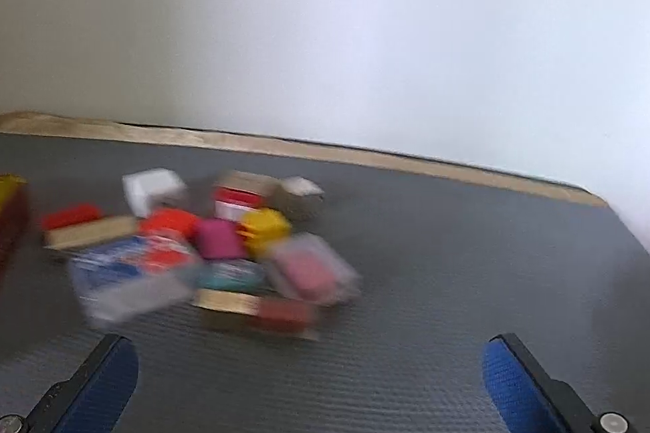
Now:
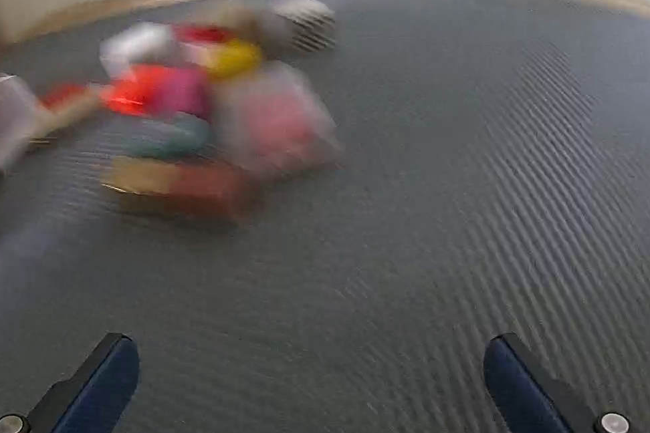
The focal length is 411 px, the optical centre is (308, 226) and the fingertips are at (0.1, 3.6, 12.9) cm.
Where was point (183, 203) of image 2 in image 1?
[267, 323]
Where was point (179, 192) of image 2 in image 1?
[266, 315]
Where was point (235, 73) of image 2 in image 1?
[274, 234]
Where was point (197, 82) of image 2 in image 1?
[237, 235]
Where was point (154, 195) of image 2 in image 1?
[245, 315]
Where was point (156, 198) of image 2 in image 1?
[245, 317]
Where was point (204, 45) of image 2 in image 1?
[241, 207]
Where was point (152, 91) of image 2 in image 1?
[196, 235]
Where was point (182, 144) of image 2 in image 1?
[251, 282]
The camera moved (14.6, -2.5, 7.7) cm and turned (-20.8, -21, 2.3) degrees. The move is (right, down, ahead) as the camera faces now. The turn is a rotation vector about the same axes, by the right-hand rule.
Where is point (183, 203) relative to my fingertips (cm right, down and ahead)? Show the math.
In image 1: (267, 323)
Lens distortion: small
Without the rotation = (267, 323) rotated by (20.8, 21, -2.3) degrees = (422, 169)
Shift in x = 422 - 183 = 239 px
Pixels from centre = 422 - 308 = 114 px
Depth = (focal length × move right - pixels from centre × move ahead) / shift = (411 × 14.6 - 114 × 7.7) / 239 = (6000.6 - 877.8) / 239 = 5122.8 / 239 = 21.4 cm
Right of the camera ≈ -6.7 cm
Down from the camera ≈ -1.2 cm
From the fingertips = (right, down, depth) - fingertips = (-6.7, -1.2, 21.4) - (0.1, 3.6, 12.9) = (-6.8, -4.8, 8.5) cm
Between the fingers? no
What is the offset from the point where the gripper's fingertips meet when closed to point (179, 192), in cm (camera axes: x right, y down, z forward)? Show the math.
In image 1: (266, 315)
Lens distortion: small
Without the rotation = (266, 315) rotated by (20.8, 21, -2.3) degrees = (421, 161)
Shift in x = 421 - 179 = 242 px
Pixels from centre = 421 - 308 = 113 px
Depth = (focal length × move right - pixels from centre × move ahead) / shift = (411 × 14.6 - 113 × 7.7) / 242 = (6000.6 - 870.1) / 242 = 5130.5 / 242 = 21.2 cm
Right of the camera ≈ -6.9 cm
Down from the camera ≈ -1.8 cm
From the fingertips = (right, down, depth) - fingertips = (-6.9, -1.8, 21.2) - (0.1, 3.6, 12.9) = (-7.0, -5.4, 8.3) cm
Between the fingers? no
